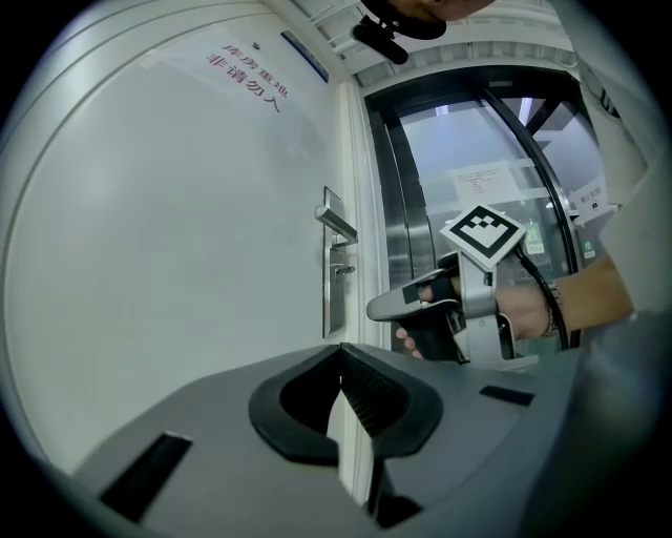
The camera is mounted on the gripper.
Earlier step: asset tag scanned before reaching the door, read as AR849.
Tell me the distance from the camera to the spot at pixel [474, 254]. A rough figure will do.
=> I'd say 11 cm.
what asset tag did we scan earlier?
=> The asset tag scanned earlier was AR849.
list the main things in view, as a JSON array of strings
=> ["white door with red Chinese text", "lever door handle", "dark-framed glass door or window", "paper notices", "black and white square marker", "handheld gripper device", "person's arm and hand", "black gripper jaws"]
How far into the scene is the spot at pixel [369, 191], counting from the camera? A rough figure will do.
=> Its depth is about 46 cm.
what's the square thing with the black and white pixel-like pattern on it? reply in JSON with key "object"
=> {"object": "fiducial marker"}
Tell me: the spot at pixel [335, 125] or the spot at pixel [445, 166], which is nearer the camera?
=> The spot at pixel [335, 125], it seems.
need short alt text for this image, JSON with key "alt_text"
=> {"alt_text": "Fisheye view from a gripper facing a closed white door, with a person's hand holding a device on the right"}
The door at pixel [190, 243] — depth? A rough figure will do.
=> 13 cm, roughly.
